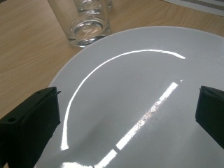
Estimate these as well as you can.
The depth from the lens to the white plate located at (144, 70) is 16.3 centimeters.
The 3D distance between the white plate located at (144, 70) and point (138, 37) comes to 4.2 centimeters.
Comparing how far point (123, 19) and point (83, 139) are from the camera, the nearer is point (83, 139).
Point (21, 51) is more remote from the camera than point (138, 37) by 5.1 centimeters.
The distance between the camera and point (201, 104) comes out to 8.9 centimeters.
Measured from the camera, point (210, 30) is 19.5 centimeters away.
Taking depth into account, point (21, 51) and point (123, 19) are 16.4 centimeters apart.
